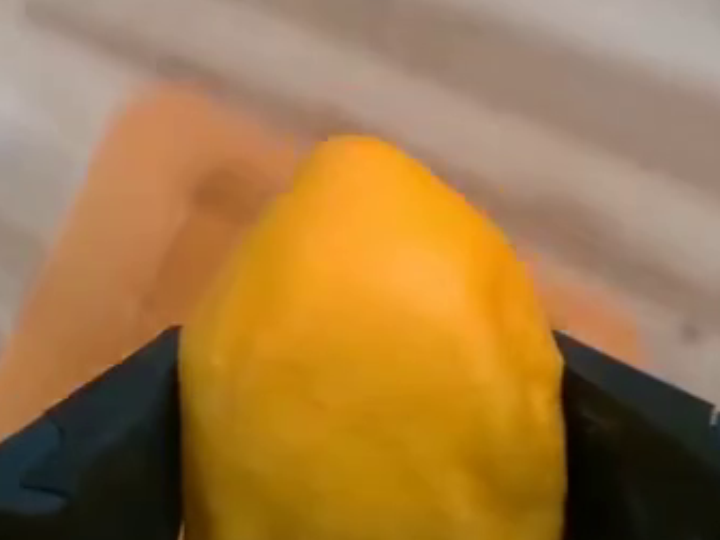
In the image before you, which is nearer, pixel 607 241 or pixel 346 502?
pixel 346 502

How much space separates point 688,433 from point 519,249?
0.654ft

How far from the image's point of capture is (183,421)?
0.284ft

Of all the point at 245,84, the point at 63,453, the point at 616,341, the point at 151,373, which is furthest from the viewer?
the point at 245,84

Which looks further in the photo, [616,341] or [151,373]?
[616,341]

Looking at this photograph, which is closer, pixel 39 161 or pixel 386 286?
pixel 386 286

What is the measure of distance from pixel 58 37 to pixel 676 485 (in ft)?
1.068

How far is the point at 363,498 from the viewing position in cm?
8.1

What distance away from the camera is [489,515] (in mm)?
81

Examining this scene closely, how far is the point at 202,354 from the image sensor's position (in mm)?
87

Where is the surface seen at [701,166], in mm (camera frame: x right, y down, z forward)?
(122, -38, 258)

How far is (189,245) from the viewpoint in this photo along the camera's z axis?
0.972 ft

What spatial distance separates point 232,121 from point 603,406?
241mm

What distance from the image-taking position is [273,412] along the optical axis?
8.1cm

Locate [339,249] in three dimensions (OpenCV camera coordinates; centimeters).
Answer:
(-0.3, -0.3, 8.5)

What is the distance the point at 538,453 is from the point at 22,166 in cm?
30.1

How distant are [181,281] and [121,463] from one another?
9.24 inches

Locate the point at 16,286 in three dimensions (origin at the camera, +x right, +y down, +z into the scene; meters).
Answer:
(-0.161, 0.008, 0.313)

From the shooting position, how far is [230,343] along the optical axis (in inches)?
3.32

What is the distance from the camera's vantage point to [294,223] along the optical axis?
0.295ft

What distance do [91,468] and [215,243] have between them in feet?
0.774

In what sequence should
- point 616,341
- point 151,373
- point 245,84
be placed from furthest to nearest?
point 245,84
point 616,341
point 151,373

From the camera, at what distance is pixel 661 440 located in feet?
0.241
